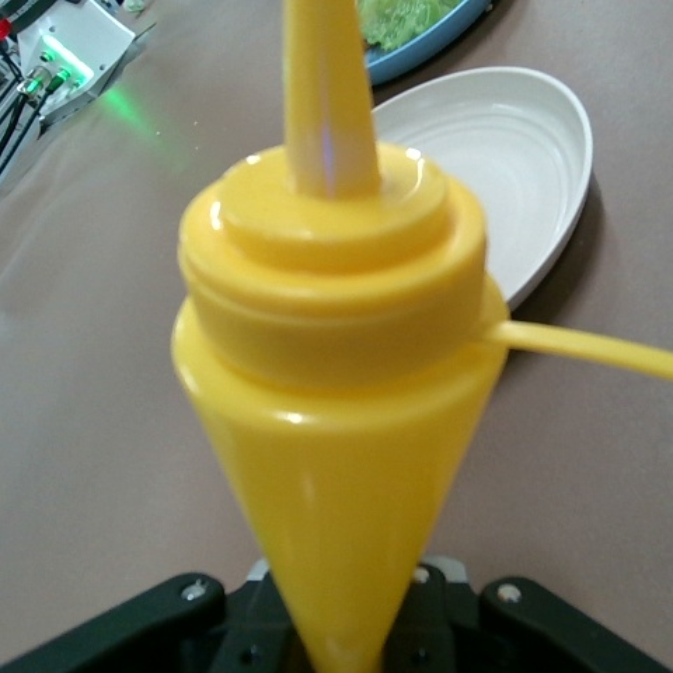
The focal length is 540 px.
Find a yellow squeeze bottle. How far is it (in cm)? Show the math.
Location: (337, 370)
Edge pixels: (192, 400), (482, 266)
Size in the image = √((482 − 192)² + (400 − 266)²) = 319 px
Real size ≈ 4.4 cm
Depth = focal length × real size / size in the image = 540 × 4.4 / 319 = 7.4 cm
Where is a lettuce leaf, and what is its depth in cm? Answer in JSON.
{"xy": [390, 21], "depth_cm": 40.2}
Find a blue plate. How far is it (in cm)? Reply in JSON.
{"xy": [386, 66], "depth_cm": 38.0}
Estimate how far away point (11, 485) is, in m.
0.367
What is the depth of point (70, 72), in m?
0.803
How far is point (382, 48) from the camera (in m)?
0.408
